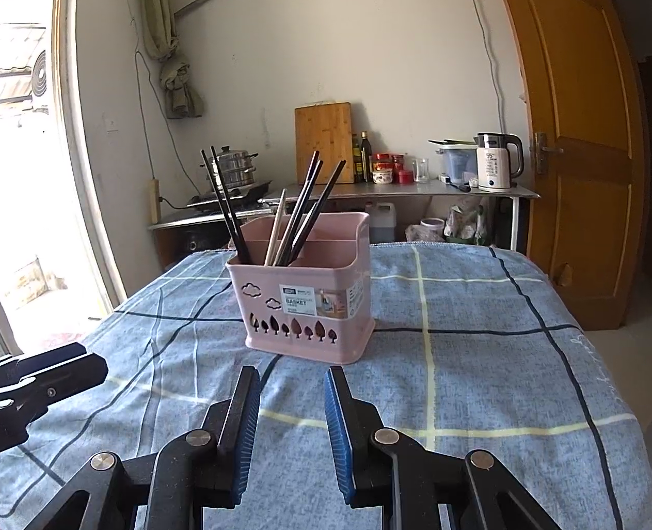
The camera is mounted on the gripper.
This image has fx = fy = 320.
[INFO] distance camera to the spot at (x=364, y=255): 1 foot
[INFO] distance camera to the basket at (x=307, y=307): 1 foot
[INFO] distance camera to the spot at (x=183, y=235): 5 feet
